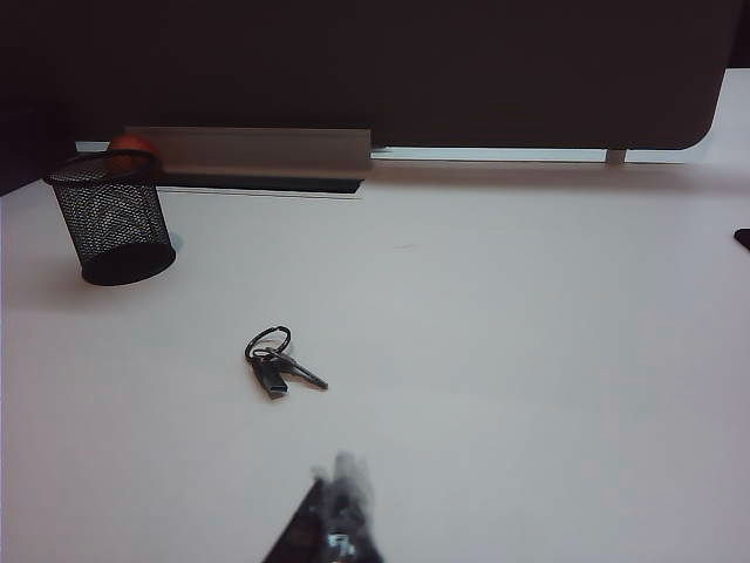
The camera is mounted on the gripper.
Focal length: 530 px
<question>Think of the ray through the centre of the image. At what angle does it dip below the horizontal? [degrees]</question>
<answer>30°</answer>
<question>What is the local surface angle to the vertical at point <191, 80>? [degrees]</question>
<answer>4°</answer>
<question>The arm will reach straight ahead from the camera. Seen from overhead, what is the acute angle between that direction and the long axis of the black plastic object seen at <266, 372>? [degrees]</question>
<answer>25°</answer>
